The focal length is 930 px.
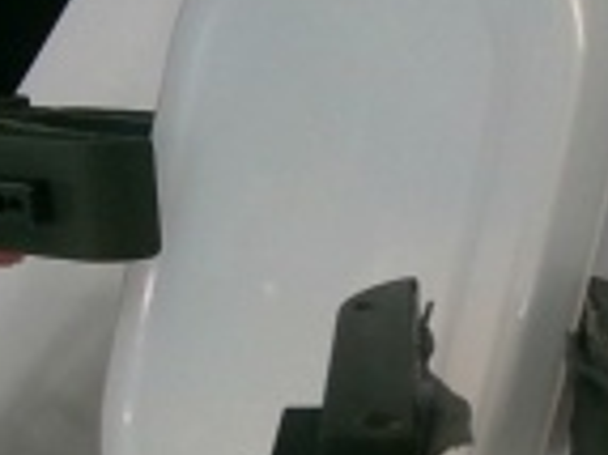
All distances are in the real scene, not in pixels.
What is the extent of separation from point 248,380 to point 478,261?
0.078m

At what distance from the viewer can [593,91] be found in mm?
95

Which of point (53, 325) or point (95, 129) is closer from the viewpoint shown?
point (95, 129)

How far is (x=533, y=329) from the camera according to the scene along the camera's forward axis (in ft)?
0.315

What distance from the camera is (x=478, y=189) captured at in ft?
0.345

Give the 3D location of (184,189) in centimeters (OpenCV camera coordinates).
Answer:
(-2.2, -0.7, 18.6)

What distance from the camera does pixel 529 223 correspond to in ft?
0.316

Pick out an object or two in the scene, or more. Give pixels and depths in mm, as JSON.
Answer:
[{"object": "container", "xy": [376, 70], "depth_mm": 132}]

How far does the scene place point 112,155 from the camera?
181mm

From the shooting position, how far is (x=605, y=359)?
8.6cm

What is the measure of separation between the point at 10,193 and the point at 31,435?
18.5 centimetres

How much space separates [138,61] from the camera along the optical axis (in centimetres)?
42.8

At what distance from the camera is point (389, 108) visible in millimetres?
128

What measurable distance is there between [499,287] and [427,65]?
34 mm

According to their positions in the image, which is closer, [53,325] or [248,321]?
[248,321]

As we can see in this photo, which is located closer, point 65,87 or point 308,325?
point 308,325

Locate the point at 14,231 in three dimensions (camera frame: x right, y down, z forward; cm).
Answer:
(-5.6, 0.1, 19.0)
